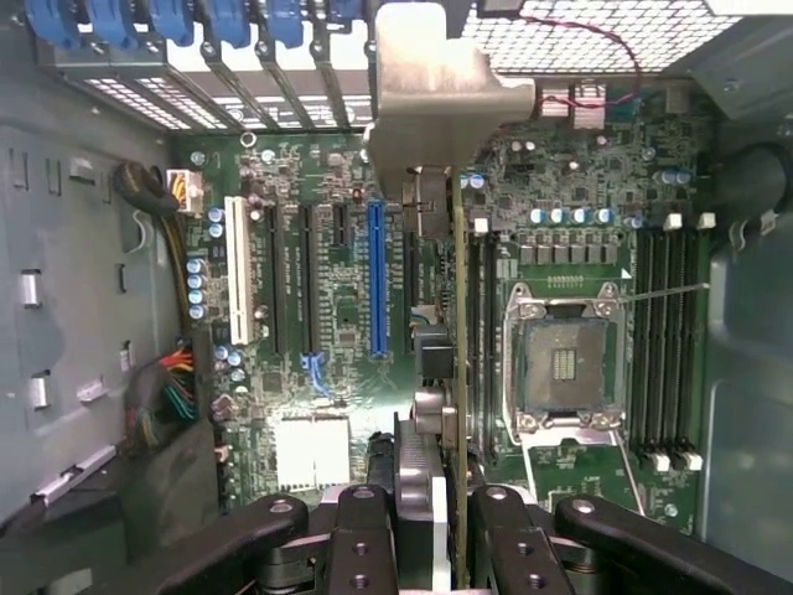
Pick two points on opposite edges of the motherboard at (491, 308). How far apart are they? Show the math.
Actual size: about 31.7 cm
Edges: (193, 304), (706, 311)
Size in the image = sqrt((706 - 193)^2 + (311 - 304)^2) = 513 px
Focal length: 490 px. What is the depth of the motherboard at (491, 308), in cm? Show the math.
Distance from the camera = focal length * actual size / size in the image = 490 * 31.7 / 513 = 30.3 cm
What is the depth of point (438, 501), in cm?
10.5
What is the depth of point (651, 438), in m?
0.31
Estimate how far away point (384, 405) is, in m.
0.30
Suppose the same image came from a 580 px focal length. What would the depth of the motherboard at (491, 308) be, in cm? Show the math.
Distance from the camera = focal length * actual size / size in the image = 580 * 31.7 / 513 = 35.8 cm
